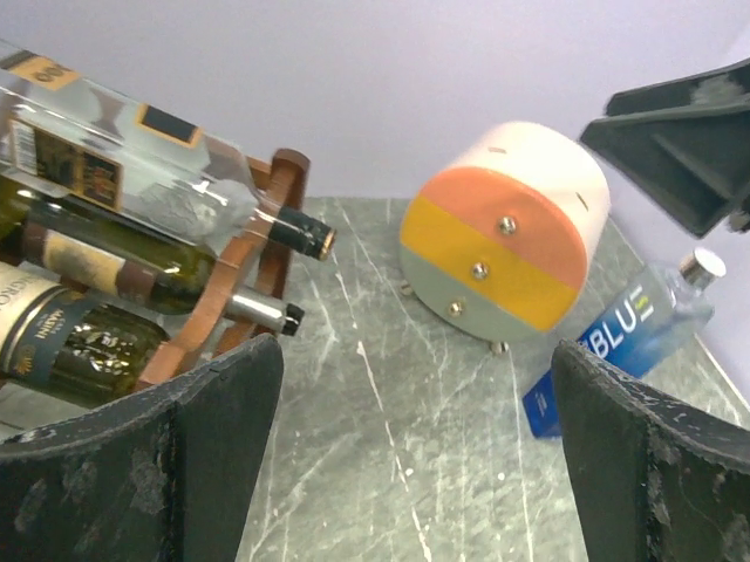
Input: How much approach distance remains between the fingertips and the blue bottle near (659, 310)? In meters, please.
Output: 0.198 m
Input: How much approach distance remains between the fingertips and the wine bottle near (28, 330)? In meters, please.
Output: 0.104 m
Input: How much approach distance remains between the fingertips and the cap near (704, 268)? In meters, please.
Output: 0.211 m
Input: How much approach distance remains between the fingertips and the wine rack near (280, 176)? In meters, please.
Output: 0.244 m
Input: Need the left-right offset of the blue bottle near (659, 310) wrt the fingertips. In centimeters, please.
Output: Right: 21.1 cm
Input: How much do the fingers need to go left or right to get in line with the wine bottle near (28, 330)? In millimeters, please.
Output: Left: 267 mm
